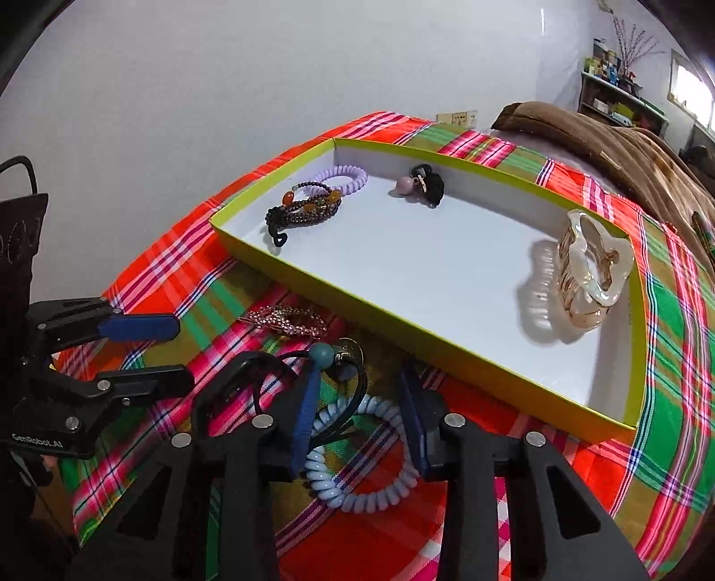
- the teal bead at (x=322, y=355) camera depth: 12 centimetres
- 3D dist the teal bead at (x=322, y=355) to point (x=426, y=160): 18 centimetres
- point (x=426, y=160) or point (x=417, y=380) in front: Point (x=417, y=380)
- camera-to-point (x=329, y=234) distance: 19 centimetres
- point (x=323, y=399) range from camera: 13 centimetres
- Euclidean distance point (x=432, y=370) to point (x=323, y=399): 5 centimetres
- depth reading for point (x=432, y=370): 12 centimetres
